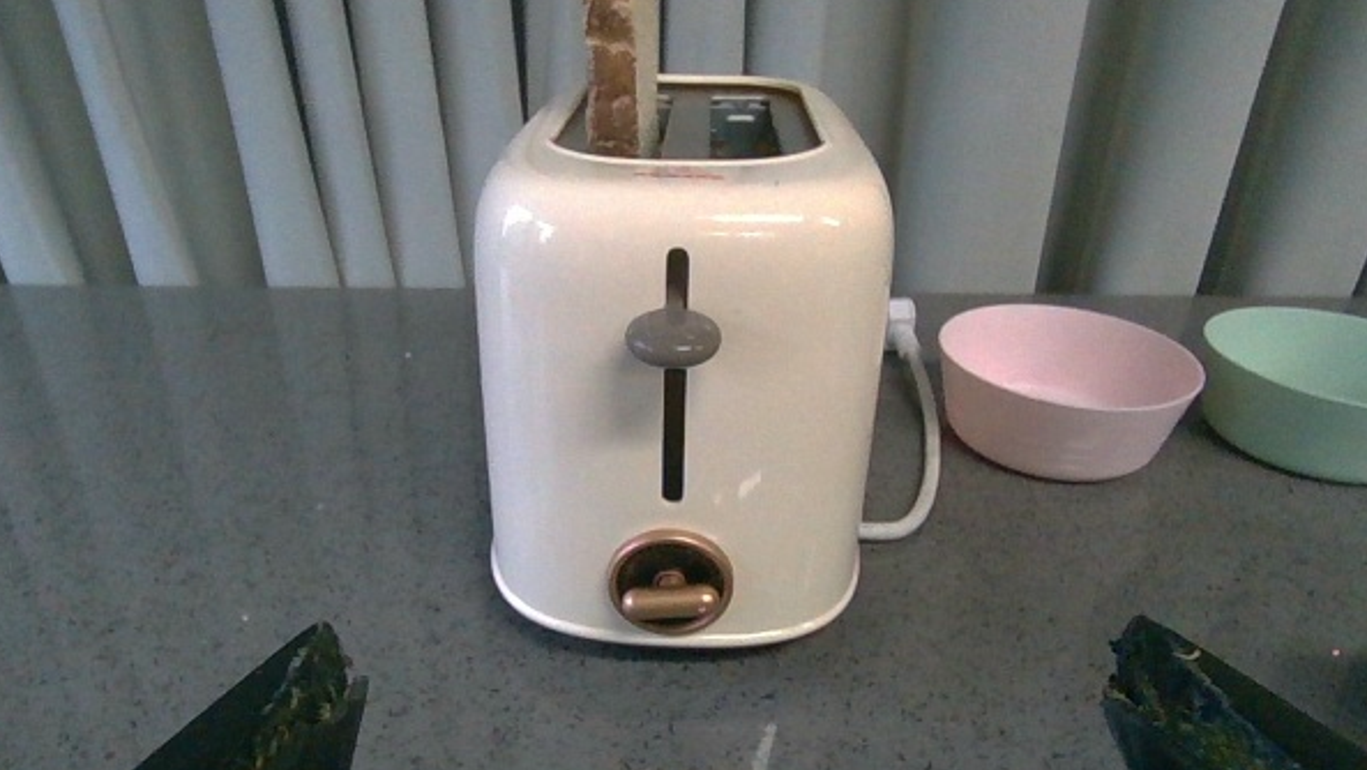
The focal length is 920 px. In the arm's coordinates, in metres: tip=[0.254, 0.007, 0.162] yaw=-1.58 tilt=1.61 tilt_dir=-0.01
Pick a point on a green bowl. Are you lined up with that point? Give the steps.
Green bowl: pixel (1255, 404)
Spot straight below the gripper: below the picture
Offset right in the picture ≈ 0.278 m
Offset up in the picture ≈ 0.296 m
Picture right, in the arm's axes = (cos(yaw), sin(yaw)) = (cos(-1.58), sin(-1.58)) = (-0.009, -1.000)
Picture up, in the arm's axes = (-sin(yaw), cos(yaw)) = (1.000, -0.009)
Move = offset right · picture right + offset up · picture up = 0.278 · (-0.009, -1.000) + 0.296 · (1.000, -0.009) = (0.293, -0.281) m
Target = tip + move = (0.254, 0.007) + (0.293, -0.281) = (0.547, -0.274) m
Distance to move = √(0.293² + (-0.281)²) = 0.406 m
Lined up (within 0.02 m)? 0.406 ≥ 0.02, so no
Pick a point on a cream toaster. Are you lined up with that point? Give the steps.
Cream toaster: pixel (685, 300)
Spot straight below the gripper: below the picture
Offset right in the picture ≈ 0.006 m
Offset up in the picture ≈ 0.153 m
Picture right, in the arm's axes = (cos(yaw), sin(yaw)) = (cos(-1.58), sin(-1.58)) = (-0.009, -1.000)
Picture up, in the arm's axes = (-sin(yaw), cos(yaw)) = (1.000, -0.009)
Move = offset right · picture right + offset up · picture up = 0.006 · (-0.009, -1.000) + 0.153 · (1.000, -0.009) = (0.153, -0.007) m
Target = tip + move = (0.254, 0.007) + (0.153, -0.007) = (0.407, 0.000) m
Distance to move = √(0.153² + (-0.007)²) = 0.153 m
Lined up (within 0.02 m)? 0.153 ≥ 0.02, so no
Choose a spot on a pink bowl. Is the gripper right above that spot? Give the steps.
Pink bowl: pixel (1043, 425)
Spot straight below the gripper: below the picture
Offset right in the picture ≈ 0.171 m
Offset up in the picture ≈ 0.271 m
Picture right, in the arm's axes = (cos(yaw), sin(yaw)) = (cos(-1.58), sin(-1.58)) = (-0.009, -1.000)
Picture up, in the arm's axes = (-sin(yaw), cos(yaw)) = (1.000, -0.009)
Move = offset right · picture right + offset up · picture up = 0.171 · (-0.009, -1.000) + 0.271 · (1.000, -0.009) = (0.269, -0.173) m
Target = tip + move = (0.254, 0.007) + (0.269, -0.173) = (0.523, -0.166) m
Distance to move = √(0.269² + (-0.173)²) = 0.320 m
Lined up (within 0.02 m)? 0.320 ≥ 0.02, so no
